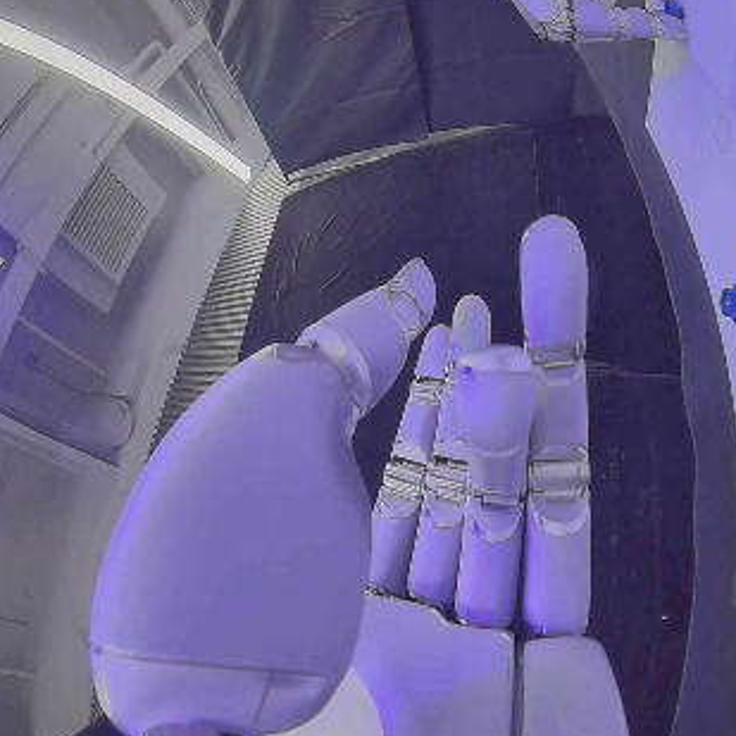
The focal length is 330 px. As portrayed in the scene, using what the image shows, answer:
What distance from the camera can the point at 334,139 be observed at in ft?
3.70

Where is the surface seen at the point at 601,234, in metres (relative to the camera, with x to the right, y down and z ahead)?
(0.633, -0.301, 0.736)

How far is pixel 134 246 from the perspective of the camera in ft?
5.01

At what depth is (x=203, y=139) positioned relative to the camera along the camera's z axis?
53.11 inches

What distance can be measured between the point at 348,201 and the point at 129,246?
4.367ft

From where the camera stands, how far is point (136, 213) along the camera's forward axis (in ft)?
4.92

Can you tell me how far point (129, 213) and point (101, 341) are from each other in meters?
0.61

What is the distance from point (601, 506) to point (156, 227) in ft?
7.41

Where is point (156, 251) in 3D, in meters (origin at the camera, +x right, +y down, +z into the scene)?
(-1.240, -0.585, 1.634)

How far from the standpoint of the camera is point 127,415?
1.45 meters

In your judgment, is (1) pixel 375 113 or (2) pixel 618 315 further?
(1) pixel 375 113

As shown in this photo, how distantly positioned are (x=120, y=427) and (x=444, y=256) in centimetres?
171.4

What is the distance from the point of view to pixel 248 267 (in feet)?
4.23

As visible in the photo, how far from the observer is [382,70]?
0.90 m

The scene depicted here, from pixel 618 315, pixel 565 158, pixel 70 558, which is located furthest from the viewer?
pixel 70 558

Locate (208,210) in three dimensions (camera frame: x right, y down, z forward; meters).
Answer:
(-0.997, -0.825, 1.835)

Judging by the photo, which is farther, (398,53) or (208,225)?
(208,225)

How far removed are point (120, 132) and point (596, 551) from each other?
7.228 ft

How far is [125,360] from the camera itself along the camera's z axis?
1488 millimetres

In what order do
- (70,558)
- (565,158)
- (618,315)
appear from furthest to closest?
(70,558) > (565,158) > (618,315)

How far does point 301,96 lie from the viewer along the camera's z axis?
1.00m

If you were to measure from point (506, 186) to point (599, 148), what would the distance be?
357mm
